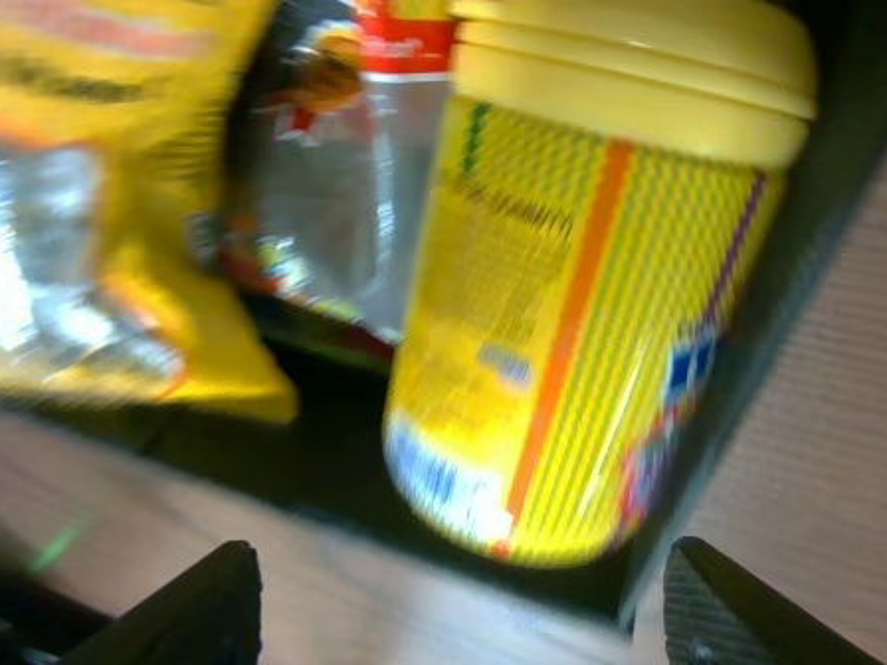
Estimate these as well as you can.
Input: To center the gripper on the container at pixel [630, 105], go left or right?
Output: right
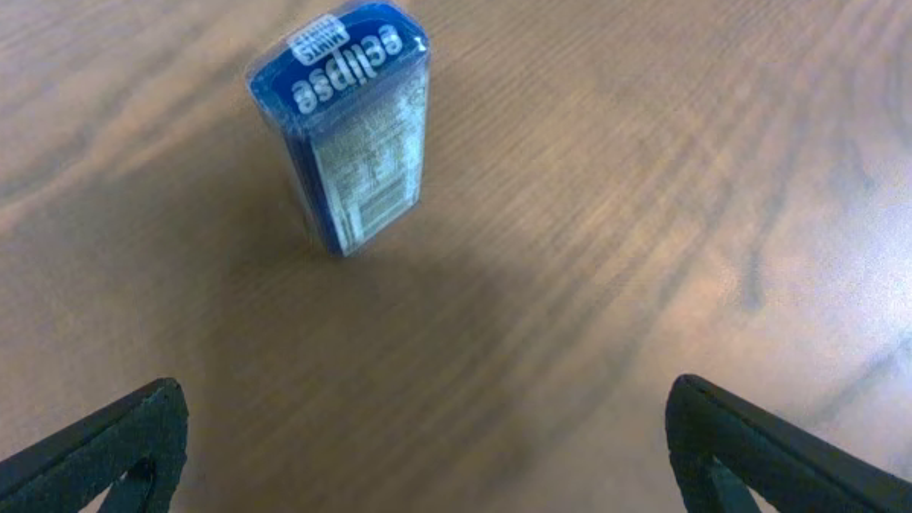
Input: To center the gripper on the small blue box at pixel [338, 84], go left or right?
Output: left
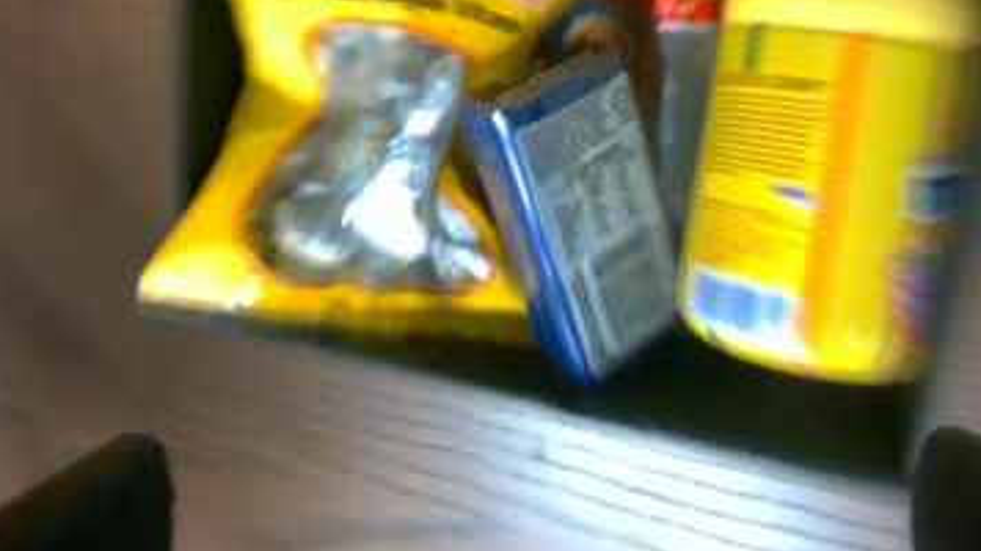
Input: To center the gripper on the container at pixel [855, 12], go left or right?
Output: right
